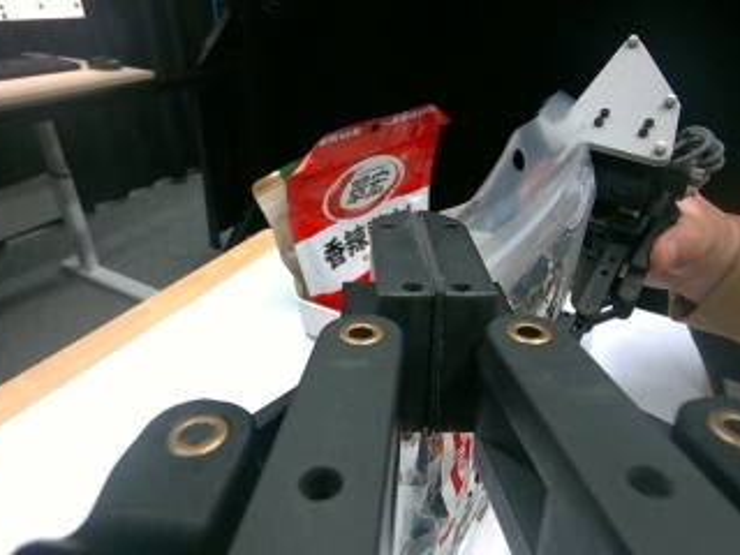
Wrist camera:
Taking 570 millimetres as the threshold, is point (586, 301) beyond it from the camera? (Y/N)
N

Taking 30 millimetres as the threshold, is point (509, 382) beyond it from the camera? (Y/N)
Y

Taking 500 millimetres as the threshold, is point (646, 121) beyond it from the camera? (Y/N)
N

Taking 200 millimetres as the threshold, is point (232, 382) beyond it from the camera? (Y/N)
Y

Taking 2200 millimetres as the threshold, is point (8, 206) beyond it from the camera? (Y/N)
N

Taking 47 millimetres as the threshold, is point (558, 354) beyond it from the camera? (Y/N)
Y

